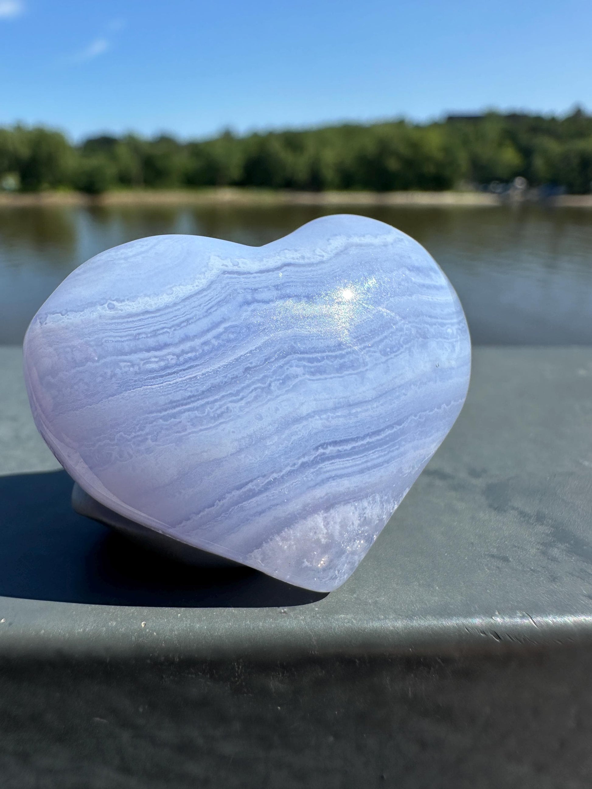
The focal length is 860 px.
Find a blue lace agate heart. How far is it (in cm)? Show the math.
Location: (255, 389)
Edge pixels: (28, 389), (466, 386)
Size in the image = sqrt((466 - 28)**2 + (389 - 386)**2) = 438 px
Physical size ~ 6.0 cm
Distance = focal length * physical size / size in the image = 860 * 6.0 / 438 = 11.8 cm
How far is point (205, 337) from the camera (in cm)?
11.7
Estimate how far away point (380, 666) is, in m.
0.115
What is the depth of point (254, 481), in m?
0.114
